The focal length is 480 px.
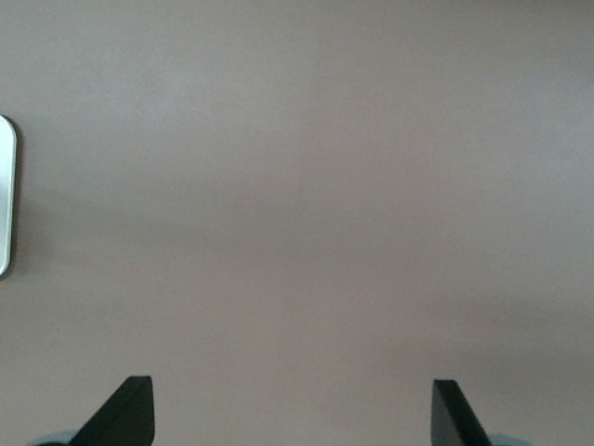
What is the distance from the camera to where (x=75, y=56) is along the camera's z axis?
1.996 feet

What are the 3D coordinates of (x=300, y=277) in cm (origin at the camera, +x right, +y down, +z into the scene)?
(0.6, 7.1, 61.6)

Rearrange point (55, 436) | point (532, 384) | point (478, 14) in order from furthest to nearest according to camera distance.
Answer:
point (55, 436) > point (532, 384) > point (478, 14)

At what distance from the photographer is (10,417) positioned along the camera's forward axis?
67.7cm

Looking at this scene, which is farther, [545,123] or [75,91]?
[75,91]

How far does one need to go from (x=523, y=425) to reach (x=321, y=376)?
0.279 meters

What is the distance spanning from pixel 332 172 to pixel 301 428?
346 millimetres

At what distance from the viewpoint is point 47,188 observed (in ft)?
2.075

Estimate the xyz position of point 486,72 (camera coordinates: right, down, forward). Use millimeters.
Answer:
(233, -185, 565)

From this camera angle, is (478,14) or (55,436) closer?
(478,14)

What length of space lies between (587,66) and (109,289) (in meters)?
0.670

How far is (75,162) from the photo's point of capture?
62.5 centimetres

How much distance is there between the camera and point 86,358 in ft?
2.154

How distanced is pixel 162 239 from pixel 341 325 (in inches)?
10.15

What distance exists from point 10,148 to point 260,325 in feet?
1.279

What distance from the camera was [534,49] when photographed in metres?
0.556

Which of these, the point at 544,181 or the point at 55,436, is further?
the point at 55,436

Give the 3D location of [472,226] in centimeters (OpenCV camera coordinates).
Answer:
(22.3, 0.4, 58.8)

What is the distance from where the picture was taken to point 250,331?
631mm

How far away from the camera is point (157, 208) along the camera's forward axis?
623mm

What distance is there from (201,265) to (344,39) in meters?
0.337

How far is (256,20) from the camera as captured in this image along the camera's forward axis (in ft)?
1.911

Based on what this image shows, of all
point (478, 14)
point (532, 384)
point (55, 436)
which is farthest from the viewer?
point (55, 436)
